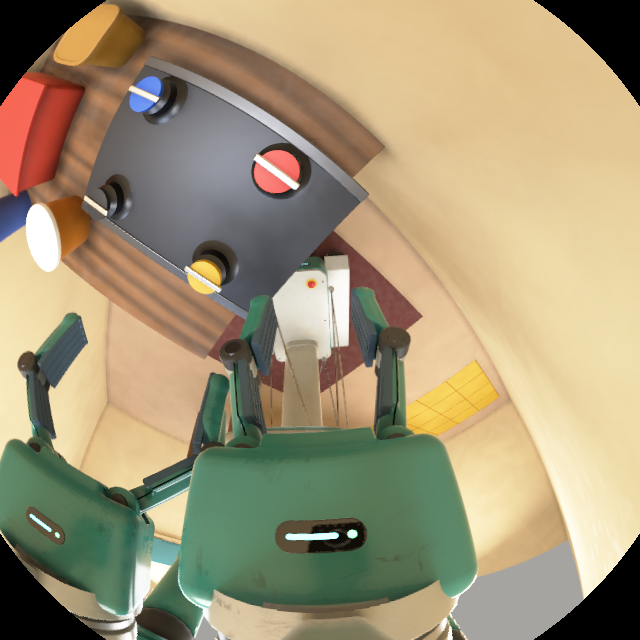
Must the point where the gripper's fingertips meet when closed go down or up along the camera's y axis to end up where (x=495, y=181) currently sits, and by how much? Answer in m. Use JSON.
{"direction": "up", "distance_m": 0.093}

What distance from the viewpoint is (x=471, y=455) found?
244.5 cm

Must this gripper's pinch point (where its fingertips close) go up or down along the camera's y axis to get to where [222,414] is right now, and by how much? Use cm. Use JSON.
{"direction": "down", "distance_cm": 4.8}

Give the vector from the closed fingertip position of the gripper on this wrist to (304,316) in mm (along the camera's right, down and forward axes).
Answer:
(-67, -16, 924)

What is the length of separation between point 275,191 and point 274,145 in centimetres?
6.3

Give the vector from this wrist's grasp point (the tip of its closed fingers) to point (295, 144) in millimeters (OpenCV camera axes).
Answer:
(-21, -180, 54)

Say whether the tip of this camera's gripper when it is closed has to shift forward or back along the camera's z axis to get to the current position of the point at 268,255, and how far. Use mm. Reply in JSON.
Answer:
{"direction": "forward", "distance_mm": 132}

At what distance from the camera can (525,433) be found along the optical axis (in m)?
1.97

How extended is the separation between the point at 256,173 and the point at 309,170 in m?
0.06

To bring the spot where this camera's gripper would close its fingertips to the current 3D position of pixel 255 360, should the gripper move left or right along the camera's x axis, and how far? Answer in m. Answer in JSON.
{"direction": "left", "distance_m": 0.030}

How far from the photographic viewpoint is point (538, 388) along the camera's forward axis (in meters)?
0.37

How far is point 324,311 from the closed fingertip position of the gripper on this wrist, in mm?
915

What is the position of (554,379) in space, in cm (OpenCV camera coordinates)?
(36.9, 9.4, 22.2)

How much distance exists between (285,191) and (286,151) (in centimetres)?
4.3

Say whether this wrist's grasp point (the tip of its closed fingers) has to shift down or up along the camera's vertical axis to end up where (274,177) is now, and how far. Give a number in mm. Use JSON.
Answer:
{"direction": "up", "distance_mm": 129}

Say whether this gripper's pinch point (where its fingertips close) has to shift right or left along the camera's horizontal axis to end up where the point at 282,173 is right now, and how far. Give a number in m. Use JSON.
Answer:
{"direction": "left", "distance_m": 0.029}

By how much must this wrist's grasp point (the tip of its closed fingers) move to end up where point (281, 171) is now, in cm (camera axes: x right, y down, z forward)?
(-3.0, -13.2, 3.8)

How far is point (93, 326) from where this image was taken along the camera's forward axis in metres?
1.04

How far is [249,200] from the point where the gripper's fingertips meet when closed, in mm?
176

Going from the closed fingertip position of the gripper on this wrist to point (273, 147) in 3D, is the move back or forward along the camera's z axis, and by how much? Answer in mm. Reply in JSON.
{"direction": "forward", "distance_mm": 54}
